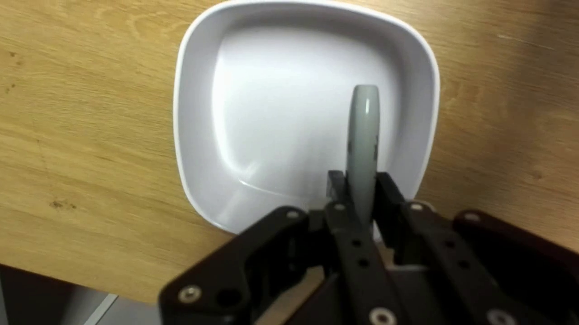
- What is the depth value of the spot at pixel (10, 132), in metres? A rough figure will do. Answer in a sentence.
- From where the picture was taken, the spot at pixel (10, 132) is about 0.33 metres away.
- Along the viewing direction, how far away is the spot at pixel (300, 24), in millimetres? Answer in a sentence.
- Along the camera's viewing axis, the spot at pixel (300, 24) is 257 millimetres out.
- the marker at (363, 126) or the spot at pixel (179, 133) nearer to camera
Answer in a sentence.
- The marker at (363, 126) and the spot at pixel (179, 133) differ in depth, and the closer of them is the marker at (363, 126).
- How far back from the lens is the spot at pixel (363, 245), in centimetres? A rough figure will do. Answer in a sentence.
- Looking through the camera, the spot at pixel (363, 245) is about 10 centimetres away.
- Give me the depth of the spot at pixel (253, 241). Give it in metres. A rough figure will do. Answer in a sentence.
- The camera sees the spot at pixel (253, 241) at a depth of 0.10 metres.
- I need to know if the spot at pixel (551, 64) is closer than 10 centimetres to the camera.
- no
